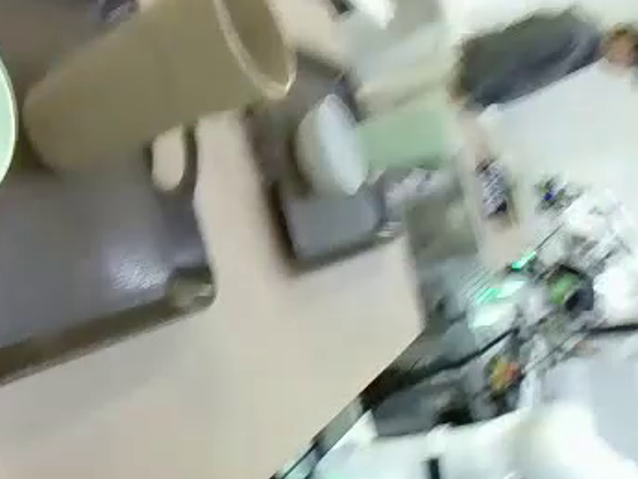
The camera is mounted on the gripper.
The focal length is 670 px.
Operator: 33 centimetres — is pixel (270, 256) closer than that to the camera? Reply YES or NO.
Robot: NO
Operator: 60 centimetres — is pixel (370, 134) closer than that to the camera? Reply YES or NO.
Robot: NO
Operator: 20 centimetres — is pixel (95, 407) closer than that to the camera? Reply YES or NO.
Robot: NO
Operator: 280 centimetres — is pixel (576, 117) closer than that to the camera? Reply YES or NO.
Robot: NO
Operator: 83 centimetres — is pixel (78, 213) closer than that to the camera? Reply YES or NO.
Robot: YES
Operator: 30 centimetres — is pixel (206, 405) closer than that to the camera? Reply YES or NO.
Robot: NO
